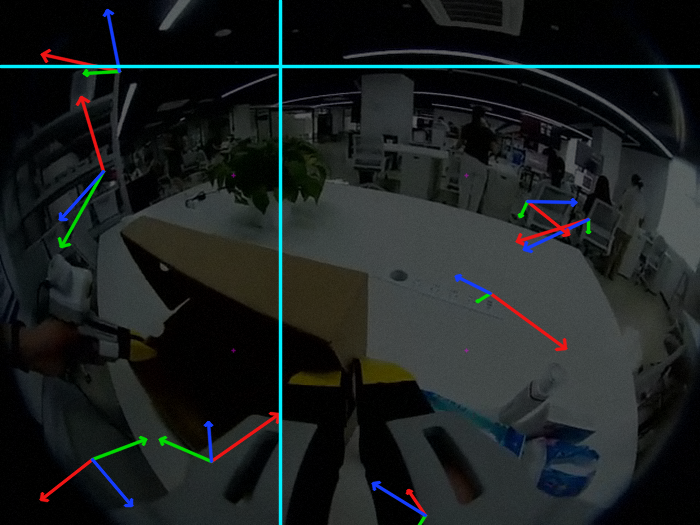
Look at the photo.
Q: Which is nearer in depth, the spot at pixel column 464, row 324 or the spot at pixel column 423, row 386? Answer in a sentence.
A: I'd say the spot at pixel column 423, row 386.
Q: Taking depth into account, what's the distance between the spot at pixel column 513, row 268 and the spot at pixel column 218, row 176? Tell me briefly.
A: Looks like 88.8 centimetres.
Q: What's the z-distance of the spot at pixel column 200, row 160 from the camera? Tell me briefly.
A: 453.6 centimetres, roughly.
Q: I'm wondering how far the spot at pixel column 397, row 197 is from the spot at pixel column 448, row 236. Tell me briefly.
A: Roughly 37.9 centimetres.
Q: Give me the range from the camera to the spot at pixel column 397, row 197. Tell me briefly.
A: Depth: 97.2 centimetres.
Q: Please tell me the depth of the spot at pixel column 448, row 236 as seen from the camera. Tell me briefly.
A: Depth: 66.7 centimetres.
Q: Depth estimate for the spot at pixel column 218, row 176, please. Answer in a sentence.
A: The depth is 57.4 centimetres.
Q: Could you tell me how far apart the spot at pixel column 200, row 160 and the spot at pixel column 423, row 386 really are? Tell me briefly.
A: Just about 636.0 centimetres.
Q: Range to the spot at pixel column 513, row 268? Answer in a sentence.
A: It's about 52.3 centimetres away.
